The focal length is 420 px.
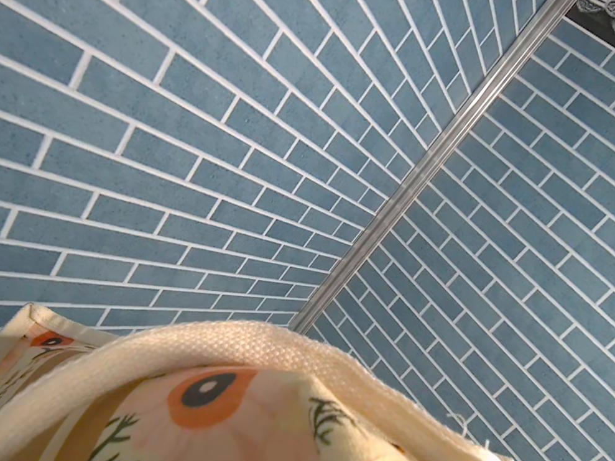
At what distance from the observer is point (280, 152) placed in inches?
24.04

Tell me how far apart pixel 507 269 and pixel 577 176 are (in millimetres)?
192

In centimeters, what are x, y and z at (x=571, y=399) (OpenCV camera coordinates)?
(46.0, 27.2, 64.5)

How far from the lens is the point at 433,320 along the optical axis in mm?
801

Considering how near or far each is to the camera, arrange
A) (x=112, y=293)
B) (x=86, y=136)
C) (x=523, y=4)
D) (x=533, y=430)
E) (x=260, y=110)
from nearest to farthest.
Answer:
1. (x=86, y=136)
2. (x=260, y=110)
3. (x=112, y=293)
4. (x=533, y=430)
5. (x=523, y=4)

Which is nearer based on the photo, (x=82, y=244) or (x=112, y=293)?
(x=82, y=244)

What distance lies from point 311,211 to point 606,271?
0.516 metres

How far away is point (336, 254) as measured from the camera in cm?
89.1

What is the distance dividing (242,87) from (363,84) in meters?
0.195

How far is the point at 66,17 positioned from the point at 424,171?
631mm

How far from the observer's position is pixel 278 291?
83.9cm

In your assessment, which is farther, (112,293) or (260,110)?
(112,293)

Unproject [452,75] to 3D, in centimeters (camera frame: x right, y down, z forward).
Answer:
(25.1, -24.1, 74.2)

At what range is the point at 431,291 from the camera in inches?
32.04

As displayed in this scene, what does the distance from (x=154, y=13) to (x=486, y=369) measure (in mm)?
701

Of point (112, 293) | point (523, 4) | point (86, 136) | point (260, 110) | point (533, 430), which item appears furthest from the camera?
point (523, 4)

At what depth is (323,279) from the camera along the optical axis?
921mm

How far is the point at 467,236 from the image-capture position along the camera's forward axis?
0.798 metres

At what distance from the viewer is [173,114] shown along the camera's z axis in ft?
1.596

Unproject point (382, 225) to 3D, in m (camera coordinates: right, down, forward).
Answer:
(0.160, -0.005, 0.881)

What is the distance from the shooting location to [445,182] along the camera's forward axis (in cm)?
84.1

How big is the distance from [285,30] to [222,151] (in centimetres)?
14.8

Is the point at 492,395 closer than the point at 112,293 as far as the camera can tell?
No
